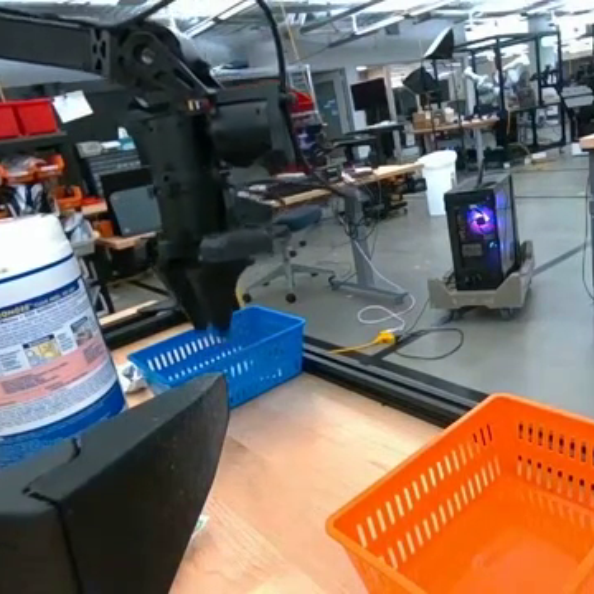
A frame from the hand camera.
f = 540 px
The forward offset of the orange tray located at (x=509, y=512) from the gripper's fingertips along the approach axis is 6.6 in.
Relative to where the gripper currently aims, the orange tray located at (x=509, y=512) lies 3.0 in right and 7.3 in down.
Horizontally, the blue perforated plastic tray located at (x=256, y=353) is offset from the gripper to the left.
